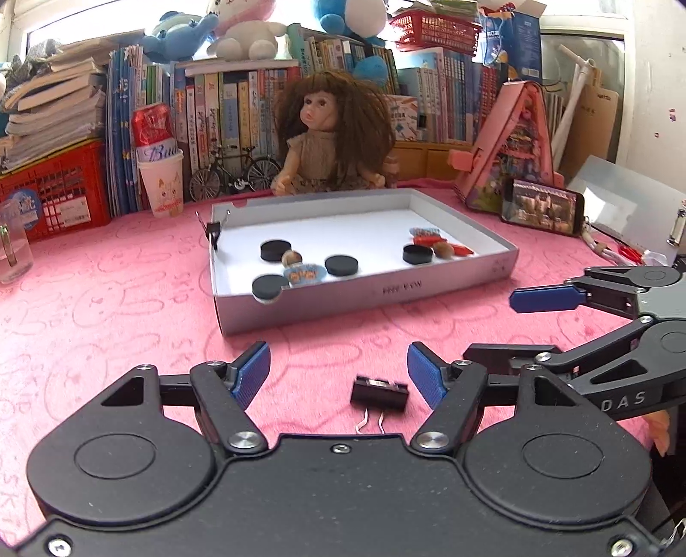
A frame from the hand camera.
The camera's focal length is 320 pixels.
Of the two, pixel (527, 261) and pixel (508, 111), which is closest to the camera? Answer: pixel (527, 261)
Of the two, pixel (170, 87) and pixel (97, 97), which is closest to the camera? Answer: pixel (97, 97)
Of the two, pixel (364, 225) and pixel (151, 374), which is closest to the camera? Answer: pixel (151, 374)
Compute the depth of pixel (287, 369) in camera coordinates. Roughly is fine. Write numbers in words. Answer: twenty centimetres
